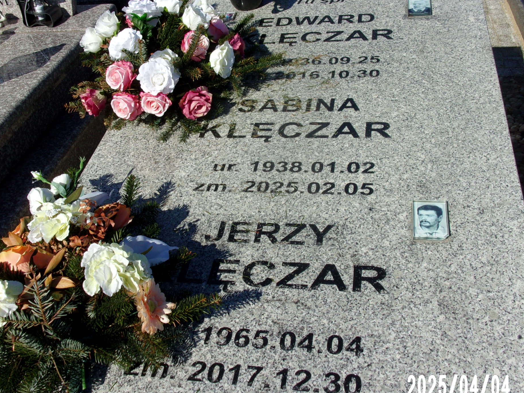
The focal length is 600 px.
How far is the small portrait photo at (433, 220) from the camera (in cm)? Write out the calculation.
Edge pixels: (431, 201), (431, 240)
Actual span: about 7.3 cm
Span in pixels = 240 - 201 = 39 px
Depth = focal length * actual span / span in pixels = 600 * 7.3 / 39 = 112.3 cm
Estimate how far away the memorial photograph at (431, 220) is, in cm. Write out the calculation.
Edge pixels: (431, 201), (431, 240)
Actual span: about 7.3 cm
Span in pixels = 240 - 201 = 39 px
Depth = focal length * actual span / span in pixels = 600 * 7.3 / 39 = 112.3 cm
